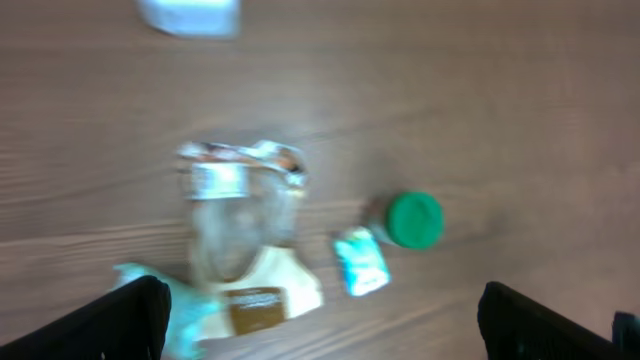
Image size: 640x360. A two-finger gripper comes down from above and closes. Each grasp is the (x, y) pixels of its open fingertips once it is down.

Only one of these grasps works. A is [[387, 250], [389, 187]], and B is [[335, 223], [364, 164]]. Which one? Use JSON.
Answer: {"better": "A", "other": "misses"}

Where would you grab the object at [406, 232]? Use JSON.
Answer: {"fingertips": [[380, 187], [401, 259]]}

